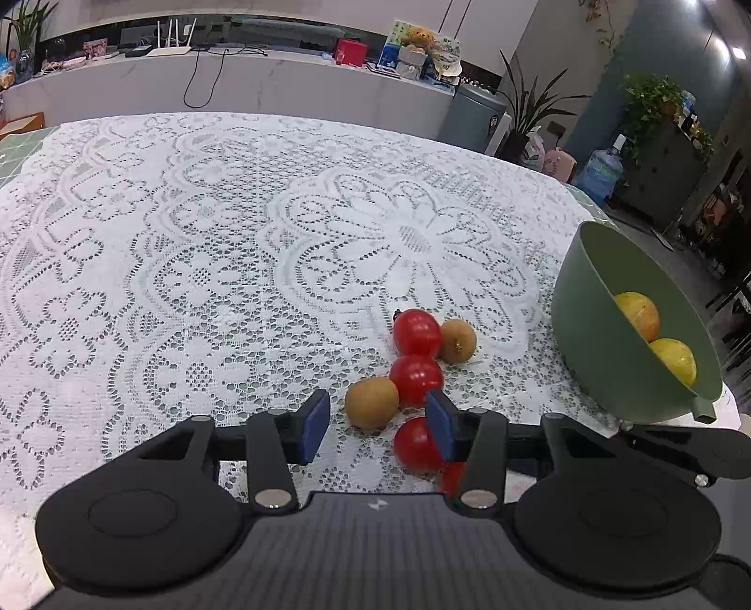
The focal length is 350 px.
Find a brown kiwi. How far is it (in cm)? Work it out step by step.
Position in the image: (457, 333)
Endpoints: (458, 363), (459, 320)
Size in the image = √((459 − 458)² + (363 − 320)²) = 43 px
Actual size ≈ 2.7 cm
Depth = focal length × actual size / size in the image = 350 × 2.7 / 43 = 22.0 cm
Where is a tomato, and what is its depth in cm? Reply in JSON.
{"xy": [416, 450], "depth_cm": 15.7}
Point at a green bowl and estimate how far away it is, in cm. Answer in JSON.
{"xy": [616, 367], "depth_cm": 19.3}
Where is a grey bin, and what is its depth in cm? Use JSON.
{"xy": [475, 110], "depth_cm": 136.6}
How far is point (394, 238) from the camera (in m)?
0.292
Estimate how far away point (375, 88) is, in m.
1.398
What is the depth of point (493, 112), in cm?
135.7
